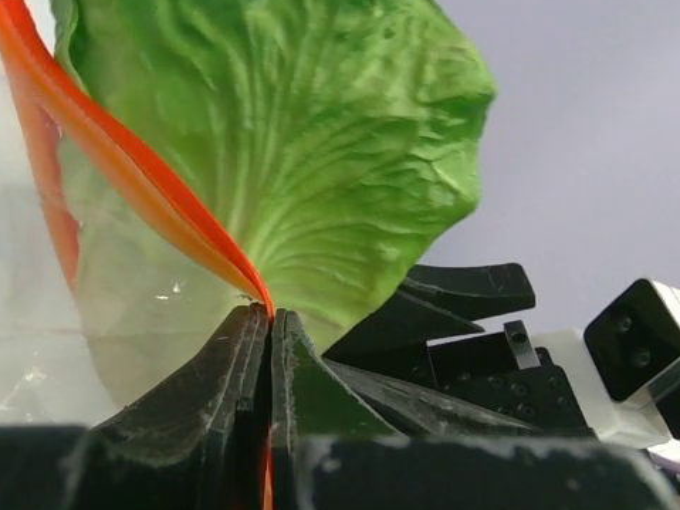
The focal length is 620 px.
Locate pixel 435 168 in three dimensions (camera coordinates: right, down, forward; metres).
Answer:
(0.025, -0.023, 0.169)

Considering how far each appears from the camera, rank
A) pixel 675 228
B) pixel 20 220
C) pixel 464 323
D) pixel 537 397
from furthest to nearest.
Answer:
pixel 675 228 → pixel 20 220 → pixel 464 323 → pixel 537 397

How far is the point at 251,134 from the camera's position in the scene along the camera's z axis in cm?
15.8

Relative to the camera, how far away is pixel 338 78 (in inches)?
6.27

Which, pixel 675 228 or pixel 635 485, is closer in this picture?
pixel 635 485

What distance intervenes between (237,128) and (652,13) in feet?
2.418

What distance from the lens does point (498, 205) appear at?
864mm

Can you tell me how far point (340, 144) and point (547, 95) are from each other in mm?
700

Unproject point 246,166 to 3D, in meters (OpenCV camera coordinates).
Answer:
(-0.025, -0.023, 0.159)

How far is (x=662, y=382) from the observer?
10.18 inches

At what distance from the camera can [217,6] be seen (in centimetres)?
15.3

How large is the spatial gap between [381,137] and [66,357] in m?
0.258

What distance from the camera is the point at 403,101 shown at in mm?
163

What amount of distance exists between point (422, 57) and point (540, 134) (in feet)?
2.294

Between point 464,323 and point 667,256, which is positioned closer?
point 464,323

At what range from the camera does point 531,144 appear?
820 millimetres

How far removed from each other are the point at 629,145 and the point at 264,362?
799 mm

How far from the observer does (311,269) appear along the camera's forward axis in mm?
172

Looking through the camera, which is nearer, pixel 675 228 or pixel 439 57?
pixel 439 57

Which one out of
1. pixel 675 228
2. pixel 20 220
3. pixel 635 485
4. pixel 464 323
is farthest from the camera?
pixel 675 228

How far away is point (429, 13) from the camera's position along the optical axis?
0.164 meters

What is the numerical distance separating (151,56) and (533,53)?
71.0cm

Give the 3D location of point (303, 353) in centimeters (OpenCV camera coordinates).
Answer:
(-0.7, 1.8, 11.1)
